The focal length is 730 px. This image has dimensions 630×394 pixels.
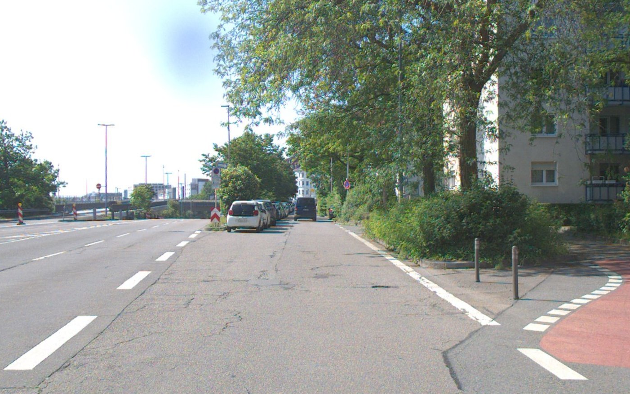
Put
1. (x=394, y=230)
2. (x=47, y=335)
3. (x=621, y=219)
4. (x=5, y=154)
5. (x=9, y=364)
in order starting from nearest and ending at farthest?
1. (x=9, y=364)
2. (x=47, y=335)
3. (x=394, y=230)
4. (x=621, y=219)
5. (x=5, y=154)

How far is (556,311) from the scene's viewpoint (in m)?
10.1

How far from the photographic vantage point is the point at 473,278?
1435cm

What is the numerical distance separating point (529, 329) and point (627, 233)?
17906mm

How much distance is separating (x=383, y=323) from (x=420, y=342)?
1244 millimetres

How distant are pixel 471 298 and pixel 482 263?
18.8 ft

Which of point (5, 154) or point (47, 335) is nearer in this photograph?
point (47, 335)

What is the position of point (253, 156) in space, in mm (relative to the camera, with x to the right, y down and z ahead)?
(-6069, -3794, 71229)

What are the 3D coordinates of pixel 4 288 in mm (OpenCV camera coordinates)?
(-5103, 1440, 11973)

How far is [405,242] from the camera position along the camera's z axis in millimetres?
17864

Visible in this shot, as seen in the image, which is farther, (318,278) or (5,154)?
(5,154)

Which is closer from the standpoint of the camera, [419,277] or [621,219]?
[419,277]

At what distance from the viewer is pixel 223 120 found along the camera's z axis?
73.3 feet

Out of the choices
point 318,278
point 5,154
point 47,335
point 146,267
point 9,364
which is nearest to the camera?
point 9,364

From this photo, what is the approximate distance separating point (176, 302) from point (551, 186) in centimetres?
3565

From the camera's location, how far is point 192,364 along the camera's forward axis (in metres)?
6.72

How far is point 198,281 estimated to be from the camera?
44.1ft

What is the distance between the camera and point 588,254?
781 inches

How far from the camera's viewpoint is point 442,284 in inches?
518

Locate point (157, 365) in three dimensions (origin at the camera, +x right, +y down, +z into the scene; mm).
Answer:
(-1413, 1443, 6528)

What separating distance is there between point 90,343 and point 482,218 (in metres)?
12.2

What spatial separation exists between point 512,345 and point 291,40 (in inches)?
439

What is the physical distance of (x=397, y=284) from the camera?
1330 cm
